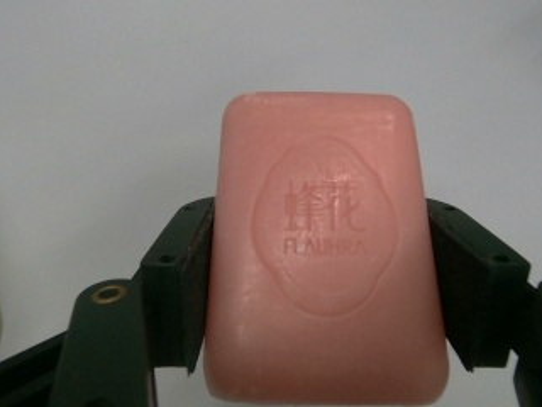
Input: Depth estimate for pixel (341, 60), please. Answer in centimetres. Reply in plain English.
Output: Approximately 24.1 centimetres.
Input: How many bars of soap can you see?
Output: Just one.
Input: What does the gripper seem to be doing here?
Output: It appears to be holding an object between its two jaws, perhaps to pick it up or move it.
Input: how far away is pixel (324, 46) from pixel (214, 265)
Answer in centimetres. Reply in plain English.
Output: Looks like 20.8 centimetres.
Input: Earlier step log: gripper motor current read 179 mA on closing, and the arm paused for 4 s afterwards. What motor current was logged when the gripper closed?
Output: The logged motor current was 179 mA.
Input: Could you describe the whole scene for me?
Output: A pink bar of soap with rounded corners sits between two dark gripper jaws, one on each side. An oval-like emblem pressed into its face holds two Chinese characters with the word FLAUHRA below them. The background is a plain pale grey surface.
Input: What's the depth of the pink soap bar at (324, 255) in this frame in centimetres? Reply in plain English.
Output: That's 7.7 centimetres.
